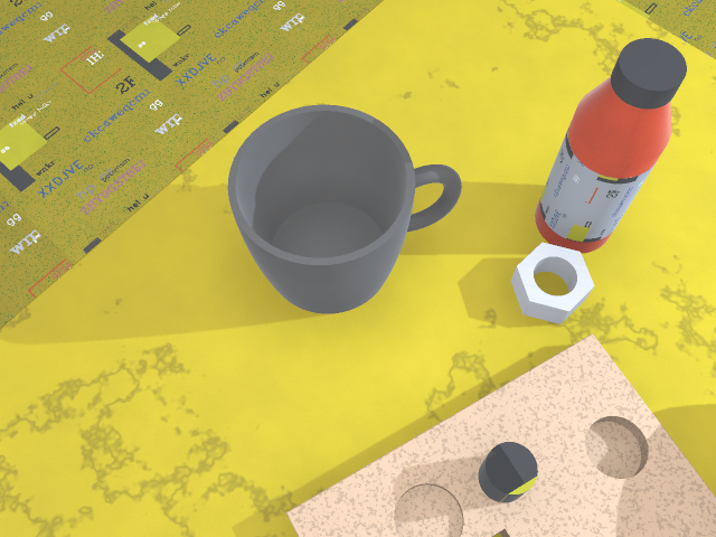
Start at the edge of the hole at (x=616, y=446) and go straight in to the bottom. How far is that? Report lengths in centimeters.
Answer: 1.2
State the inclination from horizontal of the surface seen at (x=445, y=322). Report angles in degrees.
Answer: 0
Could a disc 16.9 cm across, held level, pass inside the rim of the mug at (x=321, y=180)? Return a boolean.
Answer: false
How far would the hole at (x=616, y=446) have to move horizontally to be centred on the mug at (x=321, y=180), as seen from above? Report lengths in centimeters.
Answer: 19.3
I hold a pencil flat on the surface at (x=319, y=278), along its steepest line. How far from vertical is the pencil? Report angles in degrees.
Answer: 2
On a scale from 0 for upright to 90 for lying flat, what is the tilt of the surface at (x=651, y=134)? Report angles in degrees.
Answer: 21
